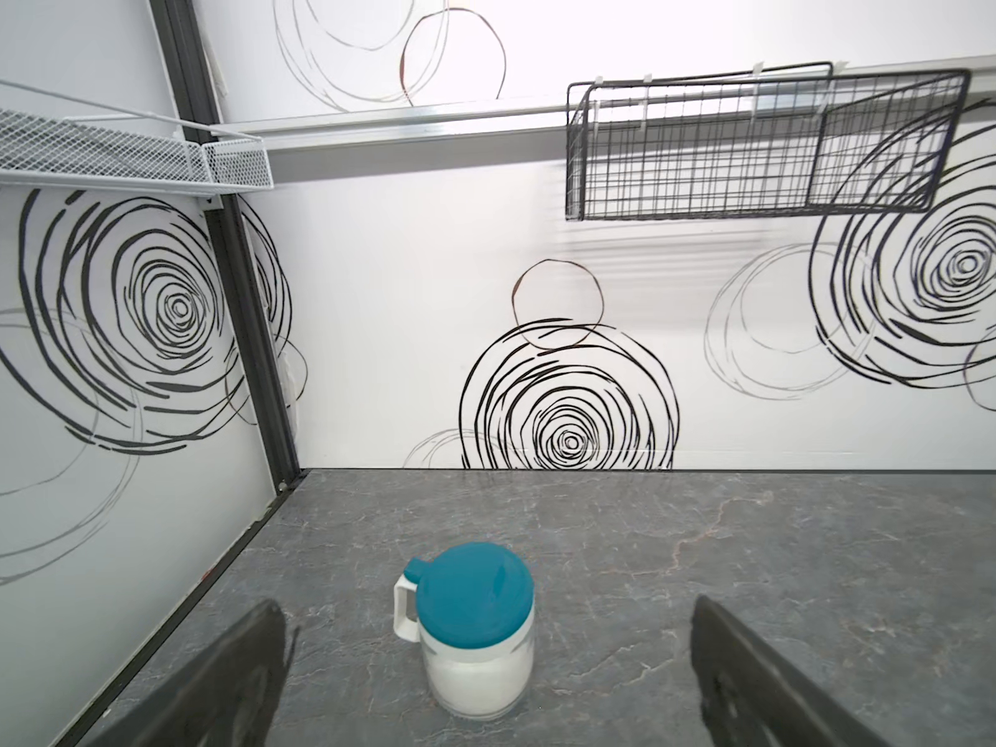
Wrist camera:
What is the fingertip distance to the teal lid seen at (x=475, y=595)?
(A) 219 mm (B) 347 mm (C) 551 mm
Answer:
A
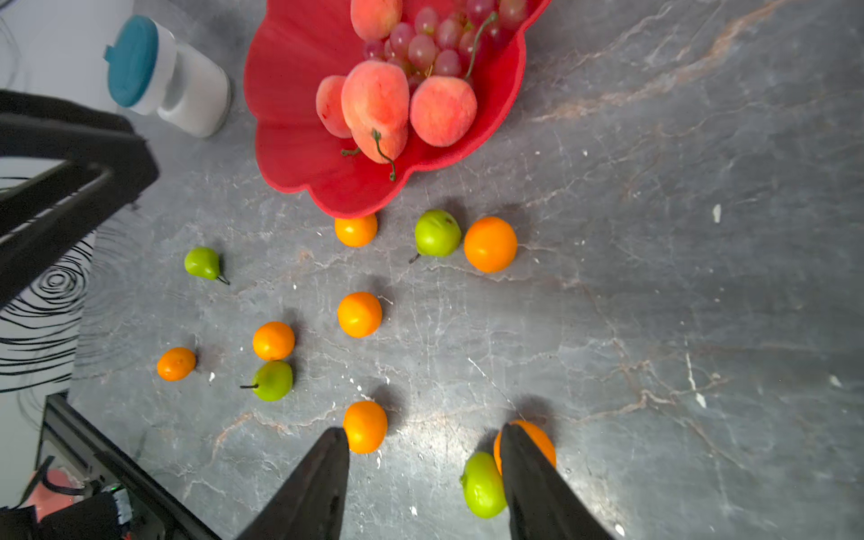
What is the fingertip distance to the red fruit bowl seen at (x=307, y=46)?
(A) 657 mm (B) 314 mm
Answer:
B
